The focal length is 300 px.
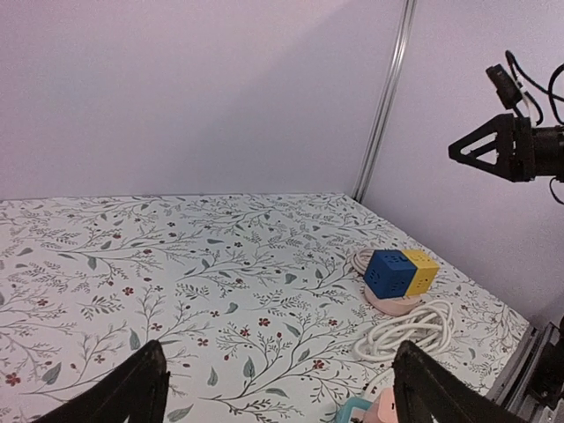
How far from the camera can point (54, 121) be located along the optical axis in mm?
481

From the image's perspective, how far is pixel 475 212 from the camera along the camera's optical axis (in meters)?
0.68

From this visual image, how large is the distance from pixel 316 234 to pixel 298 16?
0.54m

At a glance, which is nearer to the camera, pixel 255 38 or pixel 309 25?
pixel 255 38

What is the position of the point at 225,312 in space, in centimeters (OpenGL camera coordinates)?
(-7.5, -14.7, -39.5)

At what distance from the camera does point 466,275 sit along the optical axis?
2.280 ft

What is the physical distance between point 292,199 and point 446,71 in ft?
1.94

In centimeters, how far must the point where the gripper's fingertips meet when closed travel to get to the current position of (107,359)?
28.8

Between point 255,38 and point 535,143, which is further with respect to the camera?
point 255,38

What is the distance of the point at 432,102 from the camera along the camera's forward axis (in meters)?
0.77

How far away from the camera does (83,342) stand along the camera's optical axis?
0.911 ft

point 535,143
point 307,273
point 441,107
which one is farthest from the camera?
point 441,107

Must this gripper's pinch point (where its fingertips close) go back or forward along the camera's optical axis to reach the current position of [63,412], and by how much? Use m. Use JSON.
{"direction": "back", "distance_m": 0.046}

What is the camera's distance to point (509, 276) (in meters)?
0.59

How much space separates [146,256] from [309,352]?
30.2 centimetres

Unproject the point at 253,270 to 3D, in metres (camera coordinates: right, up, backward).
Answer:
(-0.044, -0.108, -0.502)

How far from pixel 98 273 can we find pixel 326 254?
42.9cm

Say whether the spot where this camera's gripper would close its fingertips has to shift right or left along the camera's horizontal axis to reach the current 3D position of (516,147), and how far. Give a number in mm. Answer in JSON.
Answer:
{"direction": "right", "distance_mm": 247}

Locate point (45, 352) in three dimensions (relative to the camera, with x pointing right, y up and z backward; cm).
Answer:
(-26.7, -16.7, -24.2)

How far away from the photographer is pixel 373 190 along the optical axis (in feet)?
3.24

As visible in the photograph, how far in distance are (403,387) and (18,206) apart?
71.1 cm

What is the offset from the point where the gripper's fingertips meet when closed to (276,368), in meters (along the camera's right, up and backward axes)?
(-0.004, -0.141, -0.232)

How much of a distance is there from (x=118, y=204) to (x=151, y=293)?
0.29 meters

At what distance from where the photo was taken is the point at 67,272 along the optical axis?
14.52 inches

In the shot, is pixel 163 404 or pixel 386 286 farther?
pixel 386 286

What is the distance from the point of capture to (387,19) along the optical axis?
0.77 metres

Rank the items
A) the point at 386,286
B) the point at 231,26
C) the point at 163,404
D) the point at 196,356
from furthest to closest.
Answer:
the point at 231,26
the point at 386,286
the point at 196,356
the point at 163,404
